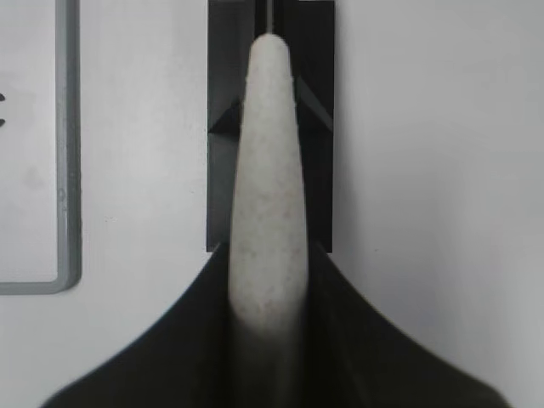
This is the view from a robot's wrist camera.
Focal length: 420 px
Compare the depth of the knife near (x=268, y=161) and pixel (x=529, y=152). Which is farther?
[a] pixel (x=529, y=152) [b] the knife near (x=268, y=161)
a

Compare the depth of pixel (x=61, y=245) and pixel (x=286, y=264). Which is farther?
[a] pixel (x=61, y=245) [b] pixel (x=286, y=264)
a

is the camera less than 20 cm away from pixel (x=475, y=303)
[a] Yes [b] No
b

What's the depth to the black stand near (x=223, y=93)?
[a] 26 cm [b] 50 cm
a

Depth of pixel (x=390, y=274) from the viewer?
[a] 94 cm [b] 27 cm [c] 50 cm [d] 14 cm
b

